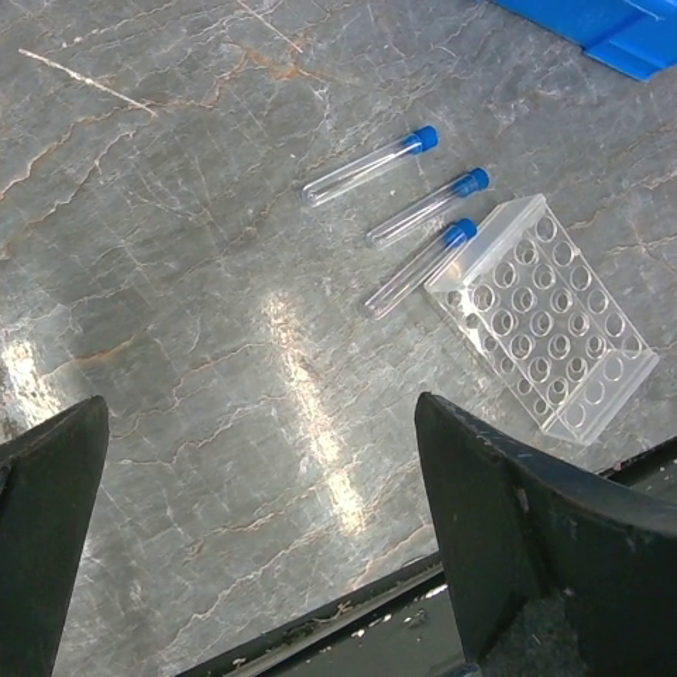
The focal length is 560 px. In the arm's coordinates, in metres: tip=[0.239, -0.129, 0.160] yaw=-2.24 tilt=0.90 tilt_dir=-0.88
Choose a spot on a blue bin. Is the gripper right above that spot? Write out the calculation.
Blue bin: pixel (636, 35)
Where the gripper would land: (192, 373)
Error right in the image ≈ 0.257 m
Error up in the image ≈ 0.196 m
Image right, in the arm's axes = (cos(yaw), sin(yaw)) = (cos(-2.24), sin(-2.24)) = (-0.620, -0.784)
Image up, in the arm's axes = (-sin(yaw), cos(yaw)) = (0.784, -0.620)
Move = error right × image right + error up × image up = 0.257 × (-0.620, -0.784) + 0.196 × (0.784, -0.620) = (-0.006, -0.323) m
Target = tip + move = (0.239, -0.129) + (-0.006, -0.323) = (0.233, -0.452) m
Length of the move = √((-0.006)² + (-0.323)²) = 0.323 m
Lined up (within 0.02 m)? 0.323 ≥ 0.02, so no
